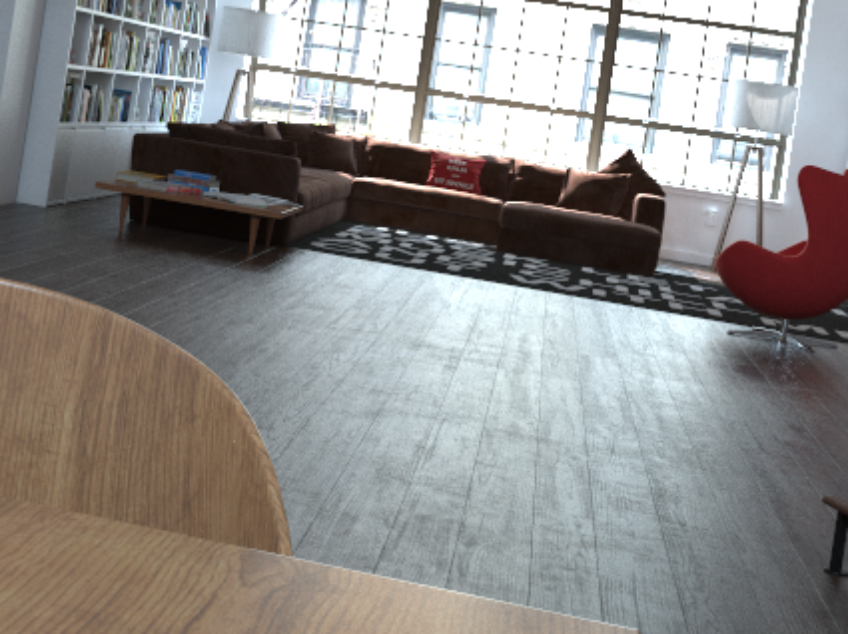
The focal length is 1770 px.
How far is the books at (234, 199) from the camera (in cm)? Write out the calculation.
Edges: (204, 196), (273, 201)
Real size ≈ 40.6 cm
Size in the image = sqrt((273 - 204)^2 + (201 - 196)^2) = 69 px
Distance = focal length * real size / size in the image = 1770 * 40.6 / 69 = 1041.5 cm
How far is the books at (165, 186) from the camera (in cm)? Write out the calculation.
Edges: (136, 184), (203, 189)
Real size ≈ 39.3 cm
Size in the image = sqrt((203 - 136)^2 + (189 - 184)^2) = 67 px
Distance = focal length * real size / size in the image = 1770 * 39.3 / 67 = 1038.2 cm
